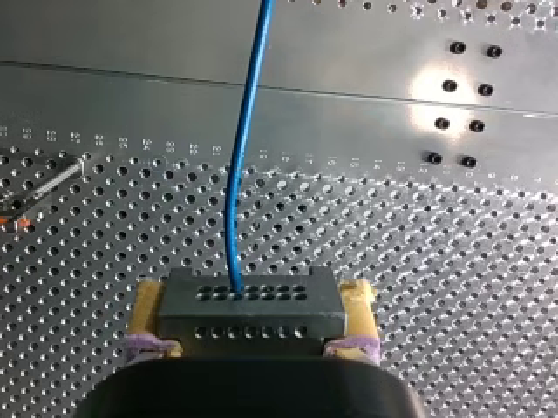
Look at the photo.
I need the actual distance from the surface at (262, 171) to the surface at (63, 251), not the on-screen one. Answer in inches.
7.7 inches
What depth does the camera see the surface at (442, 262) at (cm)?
49.7 centimetres
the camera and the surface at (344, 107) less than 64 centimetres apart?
Yes
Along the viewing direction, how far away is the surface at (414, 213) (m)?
0.482 metres
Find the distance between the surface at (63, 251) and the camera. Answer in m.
0.469 metres
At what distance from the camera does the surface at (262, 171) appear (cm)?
46.1 centimetres
